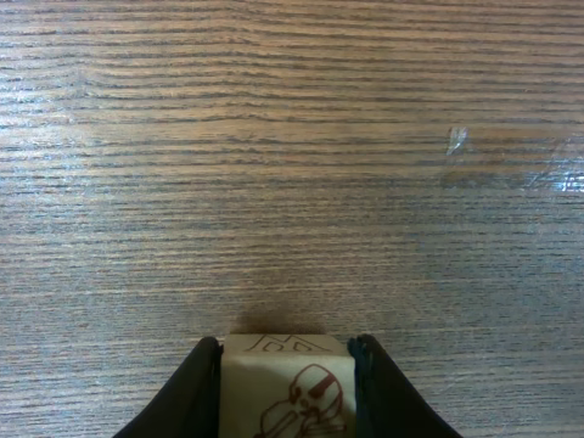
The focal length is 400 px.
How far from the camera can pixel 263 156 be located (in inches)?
4.39

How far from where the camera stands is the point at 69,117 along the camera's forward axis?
0.352 ft

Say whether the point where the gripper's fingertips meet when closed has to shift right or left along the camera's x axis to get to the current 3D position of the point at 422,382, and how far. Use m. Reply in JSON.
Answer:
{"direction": "right", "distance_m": 0.042}

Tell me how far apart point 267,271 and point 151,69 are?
2.55 inches

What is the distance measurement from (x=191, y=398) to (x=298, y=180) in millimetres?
64

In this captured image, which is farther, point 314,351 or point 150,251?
point 150,251

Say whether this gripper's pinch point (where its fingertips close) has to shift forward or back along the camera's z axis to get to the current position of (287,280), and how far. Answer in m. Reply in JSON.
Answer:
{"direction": "forward", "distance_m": 0.020}

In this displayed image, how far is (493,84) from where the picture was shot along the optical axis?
115 millimetres

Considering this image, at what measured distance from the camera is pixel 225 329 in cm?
11.5

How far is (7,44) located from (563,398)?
195 millimetres

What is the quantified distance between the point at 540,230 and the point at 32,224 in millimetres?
148

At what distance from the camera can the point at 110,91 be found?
0.11m

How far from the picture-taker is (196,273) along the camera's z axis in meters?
0.11

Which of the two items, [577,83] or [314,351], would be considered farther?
[577,83]

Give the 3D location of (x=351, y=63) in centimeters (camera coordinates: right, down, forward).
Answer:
(1.7, -4.4, 11.1)

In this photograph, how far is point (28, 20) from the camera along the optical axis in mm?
105

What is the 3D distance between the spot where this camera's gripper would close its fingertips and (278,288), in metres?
0.02

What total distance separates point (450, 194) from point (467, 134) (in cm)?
1.8

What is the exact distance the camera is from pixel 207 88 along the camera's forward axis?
10.9 cm

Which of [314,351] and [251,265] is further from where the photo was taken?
[251,265]

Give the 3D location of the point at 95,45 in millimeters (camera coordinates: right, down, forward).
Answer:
(-53, -47, 106)

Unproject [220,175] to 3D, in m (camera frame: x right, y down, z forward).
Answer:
(-0.020, -0.012, 0.111)

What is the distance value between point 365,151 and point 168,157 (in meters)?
0.06

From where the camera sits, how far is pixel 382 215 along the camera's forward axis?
0.379 feet

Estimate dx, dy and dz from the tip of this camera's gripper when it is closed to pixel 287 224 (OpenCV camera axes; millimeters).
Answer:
(0, -32, 18)
